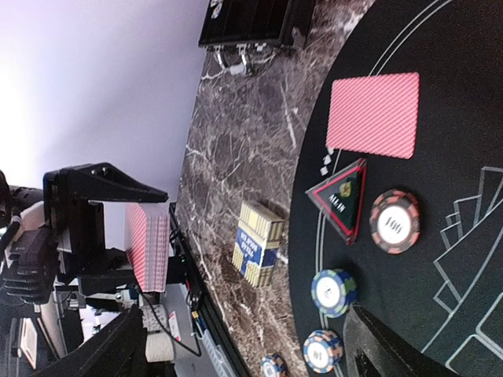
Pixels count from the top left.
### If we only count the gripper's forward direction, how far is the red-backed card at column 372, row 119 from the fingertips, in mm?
136 millimeters

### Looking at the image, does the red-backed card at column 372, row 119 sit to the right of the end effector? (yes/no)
yes

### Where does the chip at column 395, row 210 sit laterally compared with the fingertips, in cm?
10.4 centimeters right

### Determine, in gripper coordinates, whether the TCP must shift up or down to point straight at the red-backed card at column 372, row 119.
up

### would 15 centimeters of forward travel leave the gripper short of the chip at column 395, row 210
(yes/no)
no

